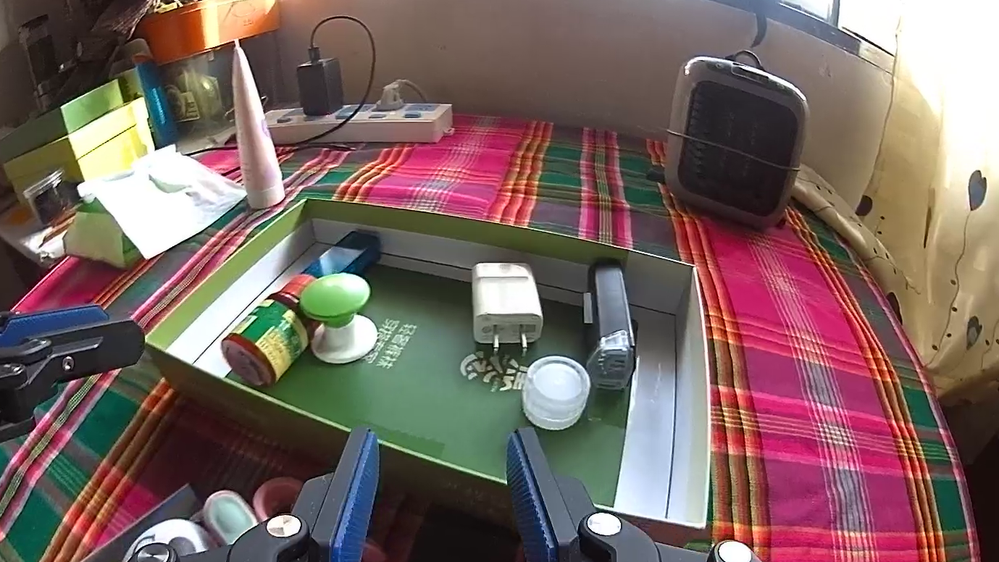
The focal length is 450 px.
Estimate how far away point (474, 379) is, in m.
0.20
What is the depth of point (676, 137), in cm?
30.8
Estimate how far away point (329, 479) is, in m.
0.10
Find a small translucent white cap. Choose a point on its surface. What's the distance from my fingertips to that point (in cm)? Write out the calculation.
Where the fingertips would meet: pixel (441, 451), depth ≈ 12.9 cm
Small translucent white cap: pixel (556, 389), depth ≈ 17.5 cm
Ahead = object depth - fingertip depth = 17.5 - 12.9 = 4.6 cm
Right of the fingertips ≈ 4.7 cm
Down from the fingertips ≈ -1.2 cm
Total distance = √(ahead² + right² + down²) = √(4.6² + 4.7² + (-1.2)²) = 6.7 cm
